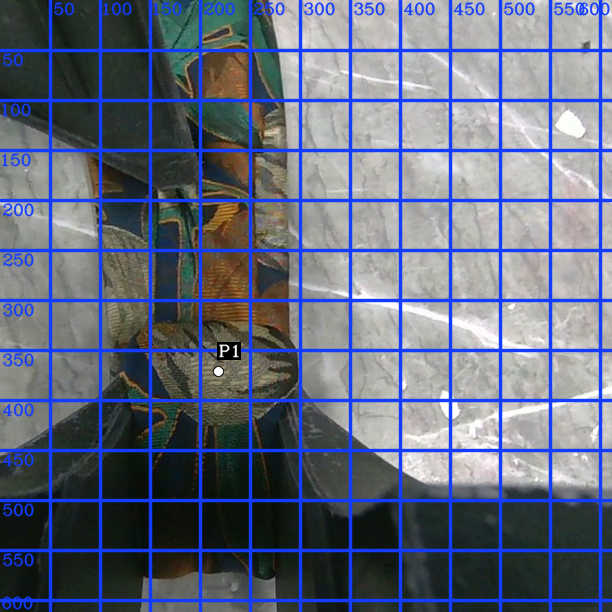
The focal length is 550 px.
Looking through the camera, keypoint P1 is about 11.9 cm away.
